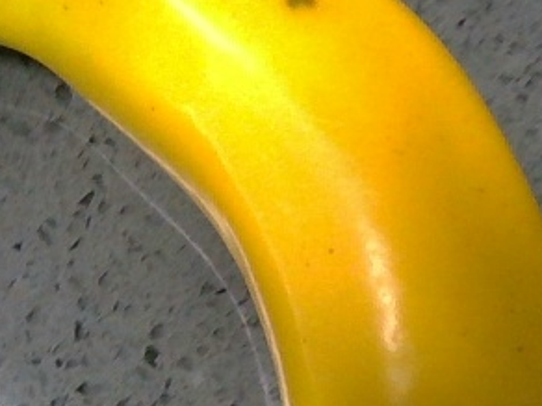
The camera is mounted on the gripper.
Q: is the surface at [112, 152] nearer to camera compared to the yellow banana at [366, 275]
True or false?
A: false
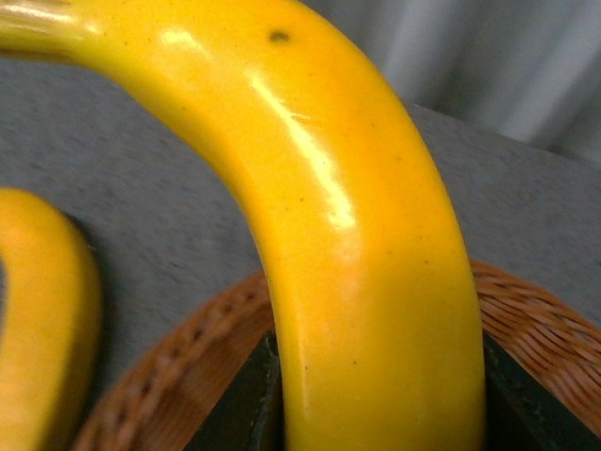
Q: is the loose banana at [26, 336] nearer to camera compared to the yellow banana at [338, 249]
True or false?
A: false
